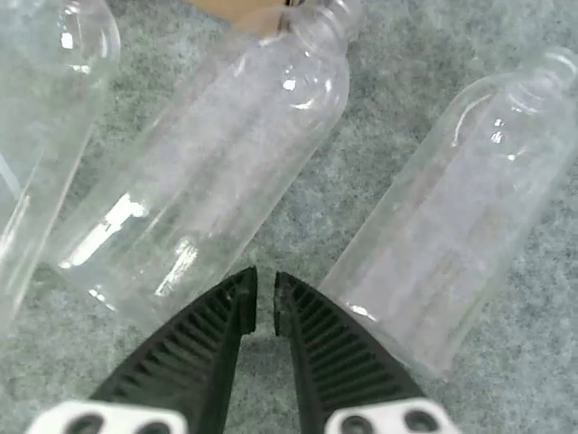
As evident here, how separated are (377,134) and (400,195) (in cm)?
2.5

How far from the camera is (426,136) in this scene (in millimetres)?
157

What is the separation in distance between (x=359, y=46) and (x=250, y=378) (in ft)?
0.422

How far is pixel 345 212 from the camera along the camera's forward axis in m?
0.150

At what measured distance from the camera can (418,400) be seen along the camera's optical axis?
8.0 centimetres

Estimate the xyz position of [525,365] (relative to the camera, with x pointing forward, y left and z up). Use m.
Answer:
(0.155, -0.086, -0.056)

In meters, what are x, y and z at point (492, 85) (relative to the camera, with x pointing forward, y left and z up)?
(0.162, -0.077, 0.052)

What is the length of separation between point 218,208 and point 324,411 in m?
0.083

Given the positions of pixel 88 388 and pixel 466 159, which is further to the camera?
pixel 466 159

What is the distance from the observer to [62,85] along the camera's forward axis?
14.1cm

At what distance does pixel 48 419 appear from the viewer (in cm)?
7.1

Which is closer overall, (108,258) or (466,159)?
(108,258)

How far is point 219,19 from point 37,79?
0.218ft

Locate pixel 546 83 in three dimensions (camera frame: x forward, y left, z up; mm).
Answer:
(164, -100, 54)

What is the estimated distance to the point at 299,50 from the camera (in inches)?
6.06

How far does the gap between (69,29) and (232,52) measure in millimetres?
57

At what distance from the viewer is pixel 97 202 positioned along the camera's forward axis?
0.454 feet

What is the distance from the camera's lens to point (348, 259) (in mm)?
148

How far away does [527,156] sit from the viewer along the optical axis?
0.531 feet

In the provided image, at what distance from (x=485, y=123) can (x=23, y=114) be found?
0.549 feet
